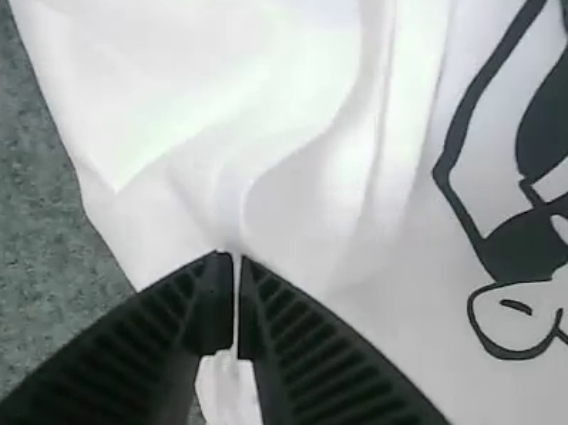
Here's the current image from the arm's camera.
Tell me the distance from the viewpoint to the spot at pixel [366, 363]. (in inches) I'd say 3.9 in.
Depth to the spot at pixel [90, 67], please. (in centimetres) That's 14.3 cm.
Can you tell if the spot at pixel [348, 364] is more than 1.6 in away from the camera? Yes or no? Yes
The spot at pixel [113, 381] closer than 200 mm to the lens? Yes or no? Yes
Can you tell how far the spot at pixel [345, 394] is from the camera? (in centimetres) 9.4 cm or so.
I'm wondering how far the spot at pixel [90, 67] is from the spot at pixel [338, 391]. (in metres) Somewhere around 0.092 m.
